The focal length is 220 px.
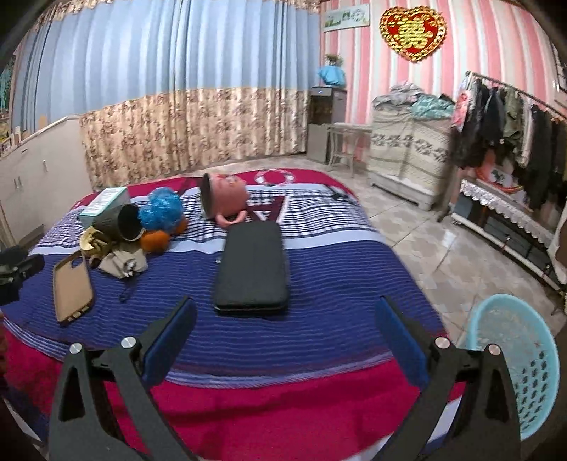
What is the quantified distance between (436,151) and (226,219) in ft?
5.89

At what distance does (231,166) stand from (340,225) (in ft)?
7.73

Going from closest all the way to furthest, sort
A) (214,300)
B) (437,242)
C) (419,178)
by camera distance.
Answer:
(214,300) → (437,242) → (419,178)

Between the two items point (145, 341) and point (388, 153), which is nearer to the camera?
point (145, 341)

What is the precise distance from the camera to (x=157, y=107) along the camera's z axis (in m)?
1.68

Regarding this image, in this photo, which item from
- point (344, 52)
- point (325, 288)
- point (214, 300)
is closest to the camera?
point (214, 300)

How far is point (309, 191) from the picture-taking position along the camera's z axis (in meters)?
0.44

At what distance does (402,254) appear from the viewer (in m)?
1.13

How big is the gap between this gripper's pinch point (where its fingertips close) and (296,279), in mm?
127

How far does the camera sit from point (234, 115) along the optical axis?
2246 mm

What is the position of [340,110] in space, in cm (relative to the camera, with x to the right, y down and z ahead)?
(70.2, -153.6, 238.5)

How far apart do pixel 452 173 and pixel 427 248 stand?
95.0 cm

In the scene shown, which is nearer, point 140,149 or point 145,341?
point 145,341

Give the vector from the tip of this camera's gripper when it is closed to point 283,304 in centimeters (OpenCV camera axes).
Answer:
(-0.2, 3.4, 8.1)

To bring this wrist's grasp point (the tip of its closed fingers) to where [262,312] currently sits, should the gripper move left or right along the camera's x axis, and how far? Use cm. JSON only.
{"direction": "left", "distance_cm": 2.3}

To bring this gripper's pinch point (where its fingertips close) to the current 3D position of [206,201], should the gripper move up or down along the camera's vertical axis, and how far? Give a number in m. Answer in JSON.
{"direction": "up", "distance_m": 0.091}

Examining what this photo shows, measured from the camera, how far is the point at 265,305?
0.683ft

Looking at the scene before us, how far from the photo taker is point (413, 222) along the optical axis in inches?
57.36

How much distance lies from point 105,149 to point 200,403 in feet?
8.07

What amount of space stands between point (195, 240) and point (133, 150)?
2.21 m

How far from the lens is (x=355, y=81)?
7.055 ft

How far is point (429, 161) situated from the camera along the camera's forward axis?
1.46 m

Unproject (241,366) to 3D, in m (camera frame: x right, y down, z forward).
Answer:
(-0.037, 0.114, 0.160)

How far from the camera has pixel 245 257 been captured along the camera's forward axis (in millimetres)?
263

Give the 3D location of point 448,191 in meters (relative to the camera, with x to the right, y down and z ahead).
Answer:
(1.548, -0.391, 1.619)

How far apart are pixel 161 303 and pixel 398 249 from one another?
49.50 inches

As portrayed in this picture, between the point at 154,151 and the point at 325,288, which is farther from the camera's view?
the point at 154,151
